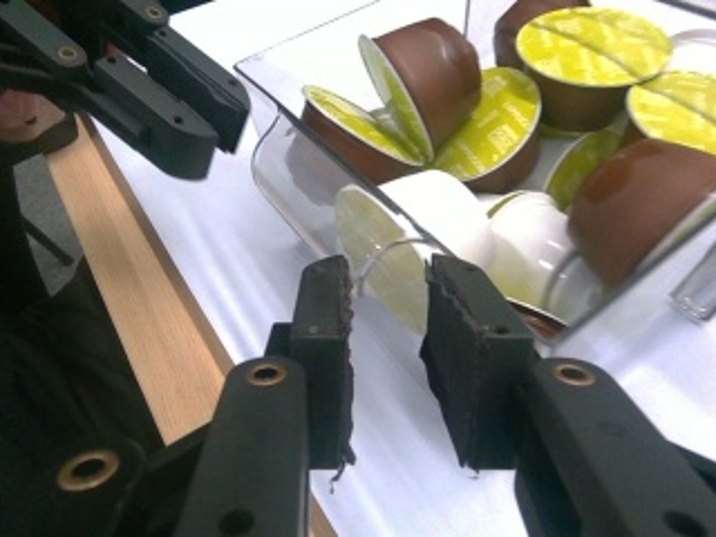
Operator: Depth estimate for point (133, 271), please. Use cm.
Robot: 27.1 centimeters or so.
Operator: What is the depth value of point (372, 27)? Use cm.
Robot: About 18.9 centimeters.
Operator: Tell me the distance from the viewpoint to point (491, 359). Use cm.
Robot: Roughly 6.9 centimeters from the viewpoint.
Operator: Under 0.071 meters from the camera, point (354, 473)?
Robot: No
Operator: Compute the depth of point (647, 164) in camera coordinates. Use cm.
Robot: Somewhere near 13.1 centimeters.
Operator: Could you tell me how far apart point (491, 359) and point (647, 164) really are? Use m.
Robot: Approximately 0.094 meters.
